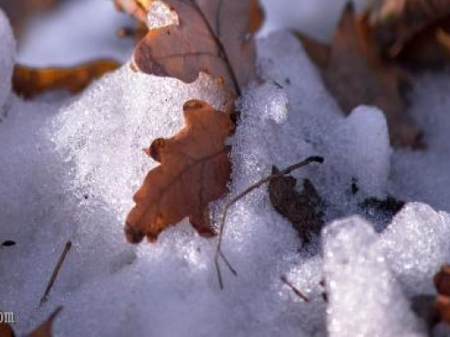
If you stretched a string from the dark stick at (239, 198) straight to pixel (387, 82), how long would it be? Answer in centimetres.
I get 11.4 centimetres.
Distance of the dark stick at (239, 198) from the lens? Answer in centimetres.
I'd estimate 38.7 centimetres.
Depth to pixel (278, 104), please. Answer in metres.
About 0.399 metres.
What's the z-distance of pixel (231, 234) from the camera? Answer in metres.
I'd estimate 0.383 metres.
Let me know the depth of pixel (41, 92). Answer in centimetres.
It's 46.7 centimetres away.
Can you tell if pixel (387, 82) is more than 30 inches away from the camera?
No.
